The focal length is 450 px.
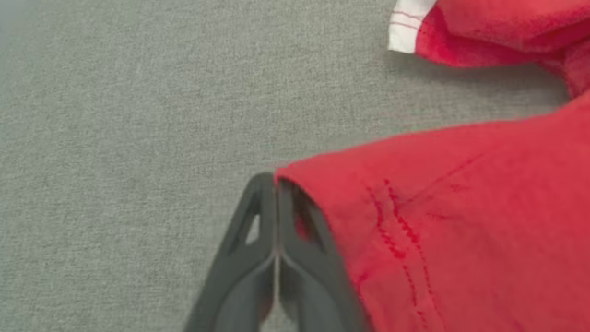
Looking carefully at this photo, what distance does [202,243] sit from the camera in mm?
192

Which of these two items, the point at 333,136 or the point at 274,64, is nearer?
the point at 333,136

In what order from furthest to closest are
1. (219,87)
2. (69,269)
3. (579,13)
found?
1. (219,87)
2. (69,269)
3. (579,13)

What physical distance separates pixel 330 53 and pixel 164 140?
0.316 ft

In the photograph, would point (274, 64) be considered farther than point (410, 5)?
Yes

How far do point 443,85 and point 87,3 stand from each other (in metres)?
0.250

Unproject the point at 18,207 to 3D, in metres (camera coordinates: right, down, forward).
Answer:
(-0.144, 0.021, 0.223)

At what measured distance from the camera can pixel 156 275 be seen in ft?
0.619

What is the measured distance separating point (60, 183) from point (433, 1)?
203 mm

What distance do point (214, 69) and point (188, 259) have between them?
107 mm

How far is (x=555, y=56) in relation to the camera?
0.197 metres

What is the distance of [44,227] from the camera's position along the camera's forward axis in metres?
0.213

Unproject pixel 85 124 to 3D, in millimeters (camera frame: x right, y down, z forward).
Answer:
(-118, -24, 245)

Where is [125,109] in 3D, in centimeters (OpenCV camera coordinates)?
(-9.4, -3.2, 24.3)

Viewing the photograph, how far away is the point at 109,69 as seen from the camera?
0.864 feet

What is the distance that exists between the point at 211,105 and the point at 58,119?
3.81 inches

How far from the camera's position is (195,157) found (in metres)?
0.216

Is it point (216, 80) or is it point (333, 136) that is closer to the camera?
point (333, 136)

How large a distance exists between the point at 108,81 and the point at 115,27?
0.159 ft

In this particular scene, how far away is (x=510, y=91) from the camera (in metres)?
0.205

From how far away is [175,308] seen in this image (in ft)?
0.592

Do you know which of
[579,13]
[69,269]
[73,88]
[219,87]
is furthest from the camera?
[73,88]

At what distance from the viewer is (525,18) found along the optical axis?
179 mm
